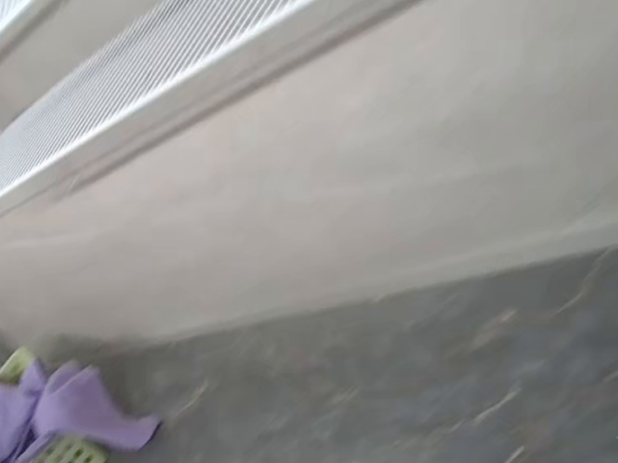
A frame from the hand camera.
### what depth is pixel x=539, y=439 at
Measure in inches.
15.8 in

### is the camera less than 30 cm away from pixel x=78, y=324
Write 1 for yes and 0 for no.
0

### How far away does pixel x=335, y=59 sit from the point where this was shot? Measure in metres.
0.442 m

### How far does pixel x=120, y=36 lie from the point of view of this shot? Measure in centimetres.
42.6 cm

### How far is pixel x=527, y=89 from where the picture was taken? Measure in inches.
17.6 in

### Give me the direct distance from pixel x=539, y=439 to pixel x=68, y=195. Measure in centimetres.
45.3 cm

